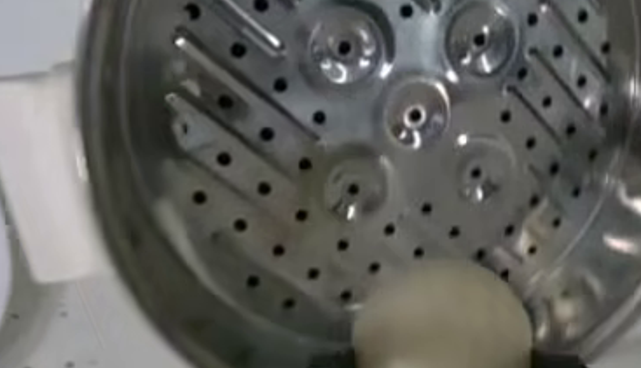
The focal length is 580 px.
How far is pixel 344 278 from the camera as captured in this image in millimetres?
333

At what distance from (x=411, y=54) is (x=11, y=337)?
0.360 meters

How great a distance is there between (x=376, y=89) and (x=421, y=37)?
0.115 feet

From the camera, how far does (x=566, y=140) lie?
1.071ft

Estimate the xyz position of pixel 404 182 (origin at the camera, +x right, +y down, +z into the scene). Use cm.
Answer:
(4.7, -0.1, 31.7)

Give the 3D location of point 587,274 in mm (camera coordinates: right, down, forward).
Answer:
(158, 53, 321)

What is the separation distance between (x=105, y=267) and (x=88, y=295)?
232 millimetres

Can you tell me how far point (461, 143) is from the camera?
0.319 m

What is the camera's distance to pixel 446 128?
314mm

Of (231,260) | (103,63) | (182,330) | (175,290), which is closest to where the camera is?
(103,63)

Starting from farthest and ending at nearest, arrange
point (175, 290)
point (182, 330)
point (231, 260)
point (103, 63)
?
point (231, 260), point (175, 290), point (182, 330), point (103, 63)

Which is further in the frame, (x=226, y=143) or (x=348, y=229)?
(x=348, y=229)

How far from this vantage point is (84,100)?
213 mm

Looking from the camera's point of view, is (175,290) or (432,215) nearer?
(175,290)

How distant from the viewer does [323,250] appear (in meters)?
0.325

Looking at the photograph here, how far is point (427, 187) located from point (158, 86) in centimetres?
14.4

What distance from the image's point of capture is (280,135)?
30.0cm

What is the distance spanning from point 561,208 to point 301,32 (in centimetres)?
18.6

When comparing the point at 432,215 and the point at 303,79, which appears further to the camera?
the point at 432,215

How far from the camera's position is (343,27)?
0.944ft

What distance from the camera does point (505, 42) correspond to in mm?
302

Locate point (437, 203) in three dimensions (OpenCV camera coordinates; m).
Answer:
(0.067, 0.011, 0.324)

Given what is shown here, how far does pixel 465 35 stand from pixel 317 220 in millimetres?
125
